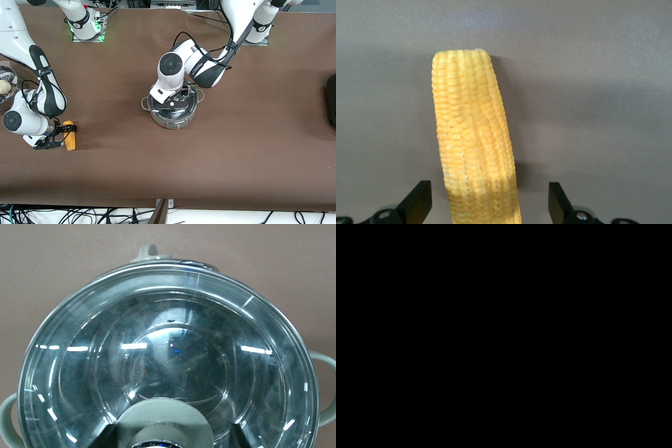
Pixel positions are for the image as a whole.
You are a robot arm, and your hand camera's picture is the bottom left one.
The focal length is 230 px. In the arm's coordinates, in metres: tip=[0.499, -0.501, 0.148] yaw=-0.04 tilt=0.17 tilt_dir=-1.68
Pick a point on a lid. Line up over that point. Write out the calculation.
Lid: pixel (169, 350)
Where the gripper would land: (173, 431)
Gap right in the image: about -0.003 m
Gap up in the image: about 0.052 m
Image right, in the arm's axes = (cos(yaw), sin(yaw)) = (cos(-0.04), sin(-0.04)) = (0.999, -0.040)
Image up, in the arm's axes = (-sin(yaw), cos(yaw)) = (0.040, 0.999)
Move = gap right * image right + gap up * image up = -0.003 * (0.999, -0.040) + 0.052 * (0.040, 0.999) = (-0.001, 0.052) m
New position = tip + move = (0.499, -0.501) + (-0.001, 0.052) = (0.498, -0.449) m
Length of the move = sqrt((-0.001)^2 + 0.052^2) = 0.052 m
Already lined up (within 0.02 m)? 0.052 >= 0.02, so no
